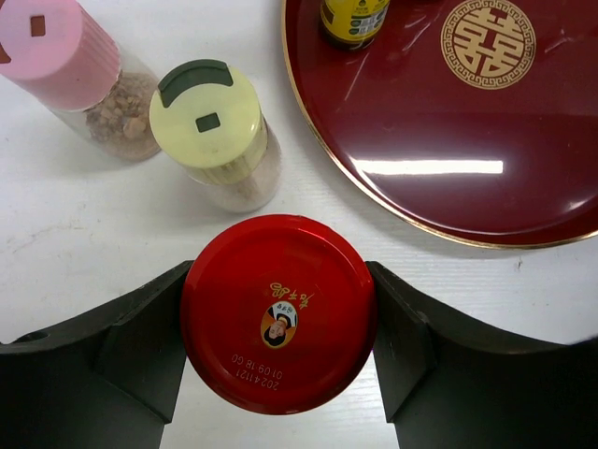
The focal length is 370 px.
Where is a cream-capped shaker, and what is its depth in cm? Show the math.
Position in the image: (207, 123)
Endpoints: (186, 168), (258, 99)
Size in pixels = √((258 - 186)² + (168 - 99)²) = 100 px
Real size ≈ 4.2 cm
Distance from the camera = focal length · real size / size in pixels = 370 · 4.2 / 100 = 15.5 cm
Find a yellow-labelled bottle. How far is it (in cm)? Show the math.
Position in the image: (355, 17)
Endpoints: (322, 24), (381, 24)
Size in pixels = 381 - 322 = 59 px
Real size ≈ 3.8 cm
Distance from the camera = focal length · real size / size in pixels = 370 · 3.8 / 59 = 23.8 cm
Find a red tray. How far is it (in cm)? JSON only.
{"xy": [392, 196], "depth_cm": 25.2}
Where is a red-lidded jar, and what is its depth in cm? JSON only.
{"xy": [278, 313], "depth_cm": 11.5}
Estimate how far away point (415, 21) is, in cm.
26.2
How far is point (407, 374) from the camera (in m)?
0.092
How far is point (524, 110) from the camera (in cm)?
25.9
